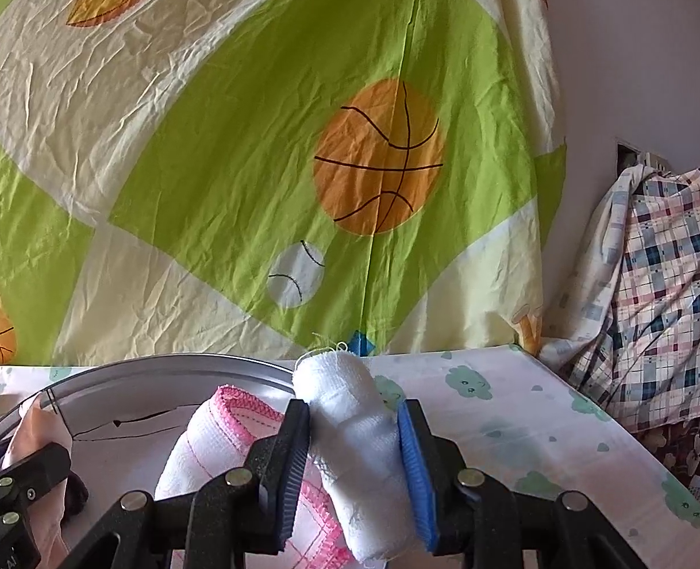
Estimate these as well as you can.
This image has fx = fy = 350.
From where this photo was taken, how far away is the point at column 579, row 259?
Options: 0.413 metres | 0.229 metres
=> 0.413 metres
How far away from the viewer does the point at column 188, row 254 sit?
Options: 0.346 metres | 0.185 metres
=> 0.346 metres
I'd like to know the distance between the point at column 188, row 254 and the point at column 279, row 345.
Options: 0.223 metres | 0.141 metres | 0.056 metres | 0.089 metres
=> 0.141 metres
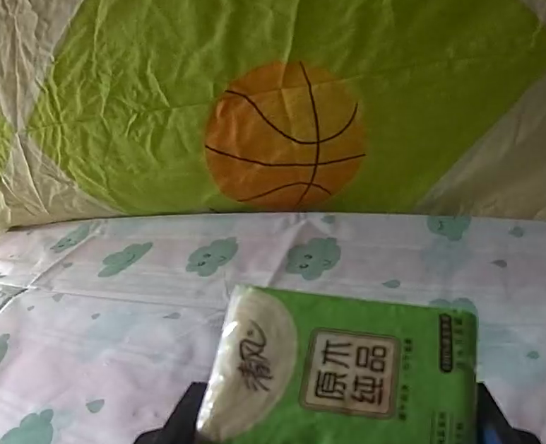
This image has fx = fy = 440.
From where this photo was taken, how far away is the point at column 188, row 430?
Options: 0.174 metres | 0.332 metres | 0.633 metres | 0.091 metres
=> 0.091 metres
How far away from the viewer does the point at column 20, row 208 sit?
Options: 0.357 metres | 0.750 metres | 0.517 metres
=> 0.517 metres
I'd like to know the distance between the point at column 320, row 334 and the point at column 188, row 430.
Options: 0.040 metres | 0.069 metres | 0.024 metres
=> 0.040 metres
